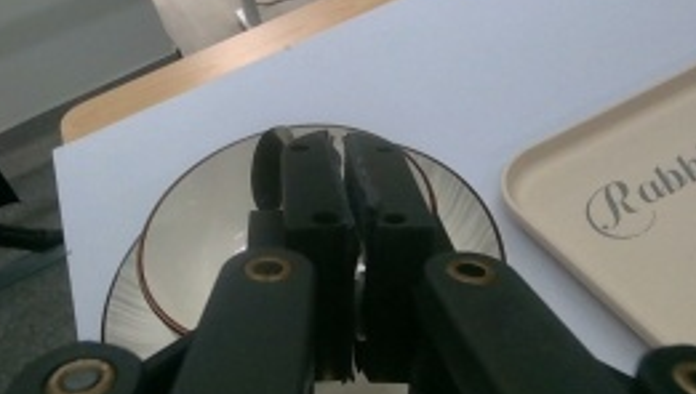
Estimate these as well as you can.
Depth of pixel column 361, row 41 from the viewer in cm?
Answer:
Looks like 45.8 cm.
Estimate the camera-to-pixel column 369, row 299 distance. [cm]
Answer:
It's roughly 8.8 cm from the lens.
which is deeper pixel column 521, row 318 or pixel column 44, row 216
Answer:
Pixel column 44, row 216 is the more distant one.
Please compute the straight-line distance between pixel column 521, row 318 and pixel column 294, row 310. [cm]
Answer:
Close to 2.7 cm.
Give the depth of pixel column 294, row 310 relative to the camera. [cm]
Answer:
Roughly 6.9 cm.
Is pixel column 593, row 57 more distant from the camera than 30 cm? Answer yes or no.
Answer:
Yes.
